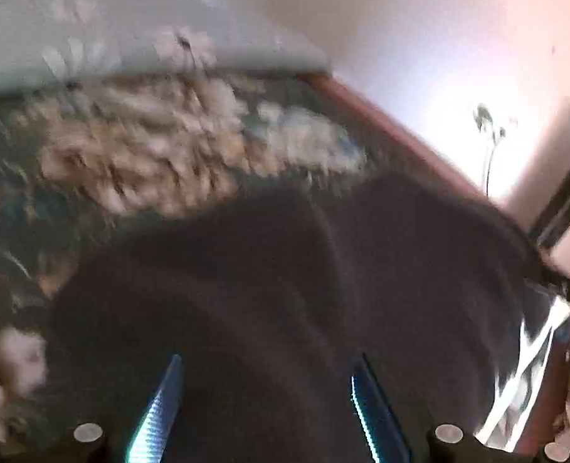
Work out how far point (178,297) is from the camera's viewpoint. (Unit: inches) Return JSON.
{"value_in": 7}
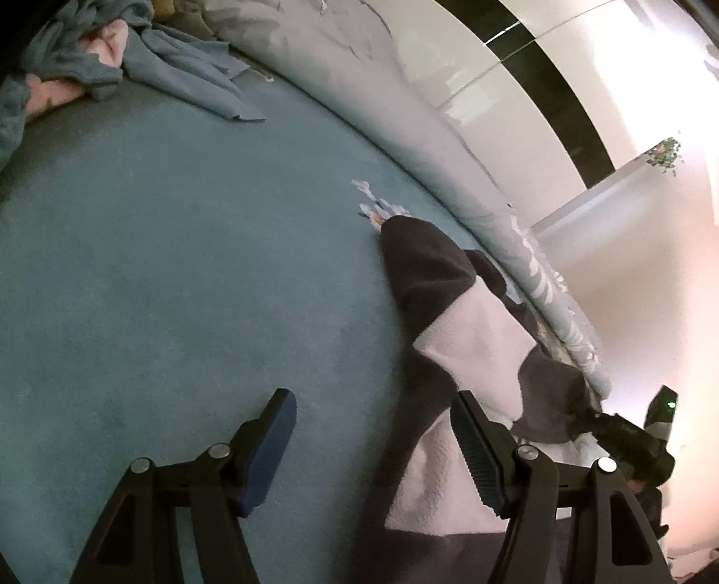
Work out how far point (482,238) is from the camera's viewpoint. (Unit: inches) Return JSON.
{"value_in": 19}
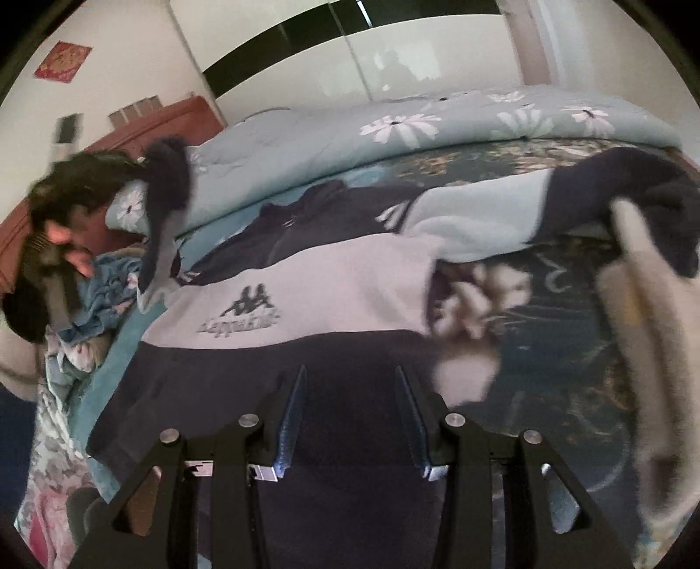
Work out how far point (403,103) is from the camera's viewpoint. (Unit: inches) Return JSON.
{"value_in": 32}
